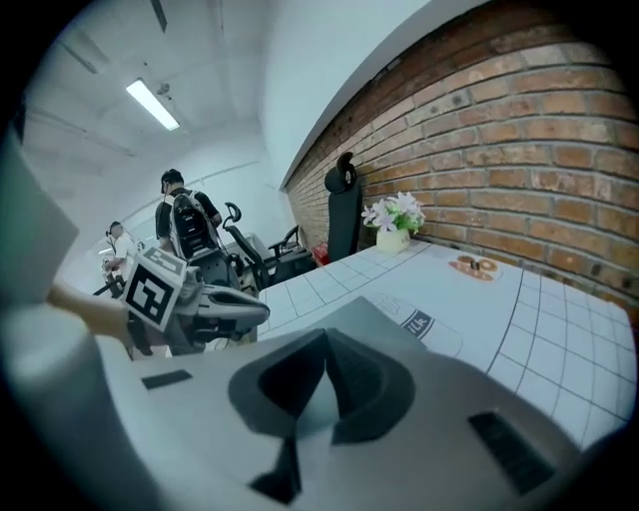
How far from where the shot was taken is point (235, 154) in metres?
2.446

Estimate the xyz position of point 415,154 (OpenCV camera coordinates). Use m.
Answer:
(0.333, -0.362, 0.443)

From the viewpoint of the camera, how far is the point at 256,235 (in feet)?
9.689

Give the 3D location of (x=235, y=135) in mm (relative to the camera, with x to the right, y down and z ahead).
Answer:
(-1828, -2407, 2333)

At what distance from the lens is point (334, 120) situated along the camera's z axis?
754 mm

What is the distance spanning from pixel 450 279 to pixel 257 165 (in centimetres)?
346.0

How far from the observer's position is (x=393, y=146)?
20.08 inches

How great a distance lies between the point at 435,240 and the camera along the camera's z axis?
1.645 ft

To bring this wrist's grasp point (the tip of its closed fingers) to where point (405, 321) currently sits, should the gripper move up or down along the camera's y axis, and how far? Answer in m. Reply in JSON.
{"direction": "down", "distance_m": 0.069}

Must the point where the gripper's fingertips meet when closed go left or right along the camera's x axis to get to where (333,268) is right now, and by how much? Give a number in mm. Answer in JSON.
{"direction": "right", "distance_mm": 38}

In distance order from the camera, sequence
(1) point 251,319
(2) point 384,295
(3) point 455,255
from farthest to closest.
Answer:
(3) point 455,255 → (2) point 384,295 → (1) point 251,319

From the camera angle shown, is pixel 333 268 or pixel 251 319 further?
pixel 333 268

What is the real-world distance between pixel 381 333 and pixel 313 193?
1577 millimetres

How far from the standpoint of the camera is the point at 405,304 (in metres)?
0.271

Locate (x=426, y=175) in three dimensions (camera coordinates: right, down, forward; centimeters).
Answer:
(36.3, -27.8, 44.1)

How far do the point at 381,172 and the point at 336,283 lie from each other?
1.852 feet

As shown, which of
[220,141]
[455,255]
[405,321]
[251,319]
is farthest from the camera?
[220,141]

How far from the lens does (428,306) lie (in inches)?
9.66

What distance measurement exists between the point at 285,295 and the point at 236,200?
3.050 metres

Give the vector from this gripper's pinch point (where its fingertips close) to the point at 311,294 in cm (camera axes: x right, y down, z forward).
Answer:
(-2.9, 5.7, 28.0)

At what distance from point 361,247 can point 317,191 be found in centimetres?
79.4

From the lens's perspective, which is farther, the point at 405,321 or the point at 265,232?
the point at 265,232

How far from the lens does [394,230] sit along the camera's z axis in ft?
1.445

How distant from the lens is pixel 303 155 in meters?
1.251

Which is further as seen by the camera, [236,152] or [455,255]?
[236,152]

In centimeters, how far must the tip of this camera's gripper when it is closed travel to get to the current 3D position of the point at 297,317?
23.4

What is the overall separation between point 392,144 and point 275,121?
5.645ft
